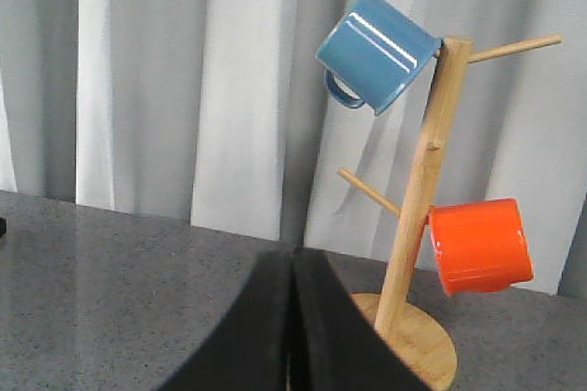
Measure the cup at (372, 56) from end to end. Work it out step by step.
True span ≈ 6.6 cm
Endpoints: (335, 28), (408, 84)
Span in the image = √((408 − 335)² + (84 − 28)²) = 92 px
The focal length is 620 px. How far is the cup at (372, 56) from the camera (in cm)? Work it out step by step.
Depth = focal length × true span ÷ span in the image = 620 × 6.6 ÷ 92 = 44.5 cm
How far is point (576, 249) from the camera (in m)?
0.68
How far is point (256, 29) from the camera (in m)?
0.60
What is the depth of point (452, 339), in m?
0.59
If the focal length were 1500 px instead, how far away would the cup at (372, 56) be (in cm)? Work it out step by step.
Depth = focal length × true span ÷ span in the image = 1500 × 6.6 ÷ 92 = 107.6 cm
